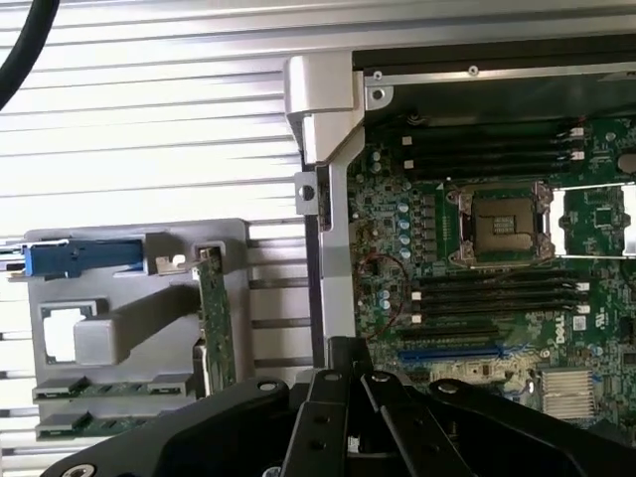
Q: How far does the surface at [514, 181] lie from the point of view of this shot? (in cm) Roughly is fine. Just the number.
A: 35
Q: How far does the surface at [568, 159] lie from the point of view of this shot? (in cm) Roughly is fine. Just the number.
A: 34
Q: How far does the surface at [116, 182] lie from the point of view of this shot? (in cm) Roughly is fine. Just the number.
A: 38
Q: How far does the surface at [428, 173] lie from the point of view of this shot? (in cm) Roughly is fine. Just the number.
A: 35
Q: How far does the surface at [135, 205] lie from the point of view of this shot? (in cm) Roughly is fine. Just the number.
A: 38
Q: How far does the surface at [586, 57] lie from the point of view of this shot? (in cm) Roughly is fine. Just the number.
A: 20
